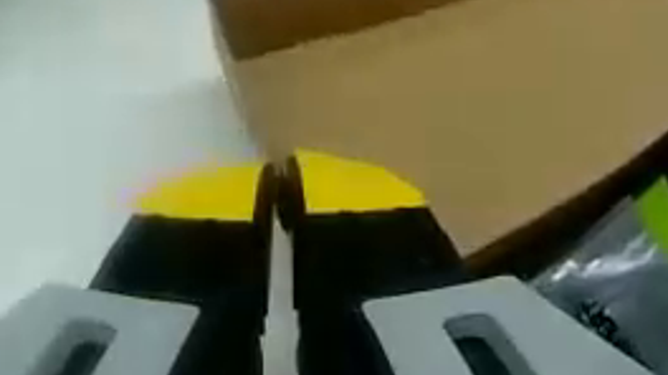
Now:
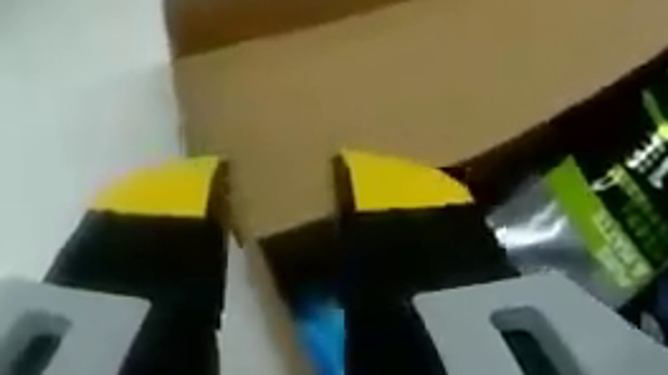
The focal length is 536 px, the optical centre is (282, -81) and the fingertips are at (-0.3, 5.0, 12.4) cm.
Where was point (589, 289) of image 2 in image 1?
out of view
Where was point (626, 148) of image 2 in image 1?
out of view
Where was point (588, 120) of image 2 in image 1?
out of view
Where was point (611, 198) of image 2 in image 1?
out of view
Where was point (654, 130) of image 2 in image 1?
out of view
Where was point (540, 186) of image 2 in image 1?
[632, 210]
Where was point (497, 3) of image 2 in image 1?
[565, 7]
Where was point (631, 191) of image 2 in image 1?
out of view
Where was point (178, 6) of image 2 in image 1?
[225, 3]
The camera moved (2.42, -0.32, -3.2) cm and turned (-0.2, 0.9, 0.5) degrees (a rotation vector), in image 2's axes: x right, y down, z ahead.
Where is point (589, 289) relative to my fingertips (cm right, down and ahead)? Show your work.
Match in image 1: out of view, so can't triangulate
Depth ≈ 15.1 cm
Right of the camera ≈ 12.5 cm
Down from the camera ≈ 14.9 cm
Offset = (right, down, depth) - fingertips = (12.5, 14.9, 15.1) - (-0.3, 5.0, 12.4) = (12.8, 9.9, 2.7) cm
Between the fingers? no
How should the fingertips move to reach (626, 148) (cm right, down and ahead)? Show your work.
Match in image 1: out of view, so can't triangulate
Depth ≈ 18.9 cm
Right of the camera ≈ 15.5 cm
Down from the camera ≈ 10.3 cm
Offset = (right, down, depth) - fingertips = (15.5, 10.3, 18.9) - (-0.3, 5.0, 12.4) = (15.8, 5.3, 6.5) cm
Between the fingers? no
